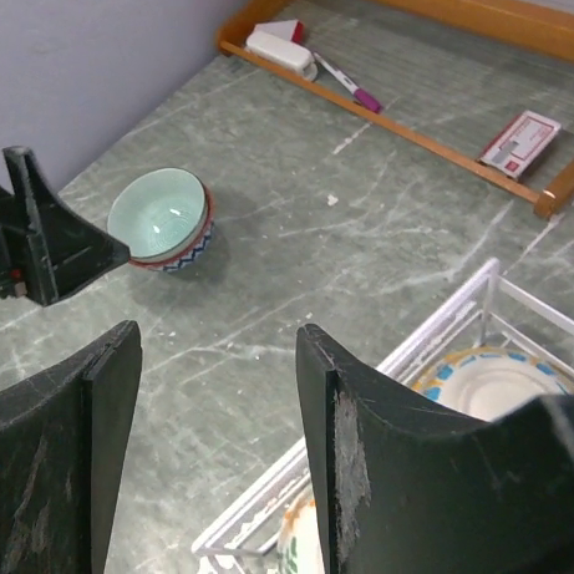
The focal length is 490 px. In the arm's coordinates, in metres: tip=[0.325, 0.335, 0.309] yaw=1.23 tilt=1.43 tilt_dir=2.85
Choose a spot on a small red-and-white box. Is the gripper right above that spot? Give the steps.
Small red-and-white box: pixel (522, 141)
Spot straight below the gripper: (359, 474)
Offset right in the image ≈ 0.191 m
Offset up in the image ≈ 0.279 m
Image right, in the arm's axes = (cos(yaw), sin(yaw)) = (cos(1.23), sin(1.23)) = (0.334, 0.942)
Image up, in the arm's axes = (-sin(yaw), cos(yaw)) = (-0.942, 0.334)
Move = offset right * image right + offset up * image up = 0.191 * (0.334, 0.942) + 0.279 * (-0.942, 0.334) = (-0.199, 0.273) m
Target = tip + move = (0.325, 0.335) + (-0.199, 0.273) = (0.126, 0.608) m
Distance to move = sqrt((-0.199)^2 + 0.273^2) = 0.338 m
Lined up (within 0.02 m)? 0.338 >= 0.02, so no
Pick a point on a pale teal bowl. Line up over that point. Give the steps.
Pale teal bowl: pixel (157, 216)
Spot straight below the gripper: (359, 474)
Offset right in the image ≈ -0.181 m
Offset up in the image ≈ 0.271 m
Image right, in the arm's axes = (cos(yaw), sin(yaw)) = (cos(1.23), sin(1.23)) = (0.334, 0.942)
Image up, in the arm's axes = (-sin(yaw), cos(yaw)) = (-0.942, 0.334)
Move = offset right * image right + offset up * image up = -0.181 * (0.334, 0.942) + 0.271 * (-0.942, 0.334) = (-0.316, -0.080) m
Target = tip + move = (0.325, 0.335) + (-0.316, -0.080) = (0.009, 0.255) m
Distance to move = sqrt((-0.316)^2 + (-0.080)^2) = 0.326 m
Lined up before moving (within 0.02 m)? 0.326 >= 0.02, so no
